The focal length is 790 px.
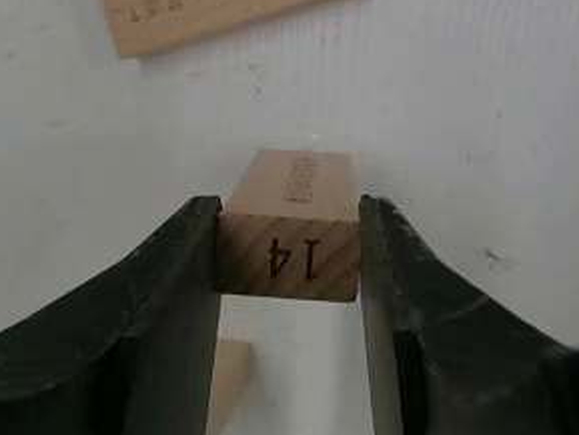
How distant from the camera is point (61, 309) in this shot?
3.59 inches

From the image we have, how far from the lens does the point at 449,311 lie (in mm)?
90

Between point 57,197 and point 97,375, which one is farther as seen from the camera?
point 57,197

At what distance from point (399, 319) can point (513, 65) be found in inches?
5.92

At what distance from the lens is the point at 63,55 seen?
0.804 feet

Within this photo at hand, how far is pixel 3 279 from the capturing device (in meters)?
0.267

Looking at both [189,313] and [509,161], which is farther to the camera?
[509,161]

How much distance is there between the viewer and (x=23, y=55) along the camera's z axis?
9.75 inches

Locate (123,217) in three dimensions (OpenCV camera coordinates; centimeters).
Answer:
(-5.3, 0.0, 25.3)

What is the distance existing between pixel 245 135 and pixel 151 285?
14.2 cm

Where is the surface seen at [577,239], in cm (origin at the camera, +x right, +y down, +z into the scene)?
(8.4, 0.6, 22.7)

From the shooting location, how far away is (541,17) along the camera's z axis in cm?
21.4

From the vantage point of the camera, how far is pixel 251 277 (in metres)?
0.134

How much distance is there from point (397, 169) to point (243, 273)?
4.72 inches

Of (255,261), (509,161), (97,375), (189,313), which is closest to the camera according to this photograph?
(97,375)

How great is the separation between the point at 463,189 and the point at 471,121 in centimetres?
2.0

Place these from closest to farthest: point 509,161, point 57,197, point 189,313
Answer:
point 189,313
point 509,161
point 57,197

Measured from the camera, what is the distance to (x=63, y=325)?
0.290 ft

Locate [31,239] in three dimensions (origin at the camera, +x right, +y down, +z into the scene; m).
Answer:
(-0.084, 0.007, 0.262)

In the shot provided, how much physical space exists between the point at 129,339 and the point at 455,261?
16.6cm

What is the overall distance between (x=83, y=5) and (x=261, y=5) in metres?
0.062

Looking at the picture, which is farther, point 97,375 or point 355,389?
point 97,375

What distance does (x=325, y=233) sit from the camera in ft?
0.428
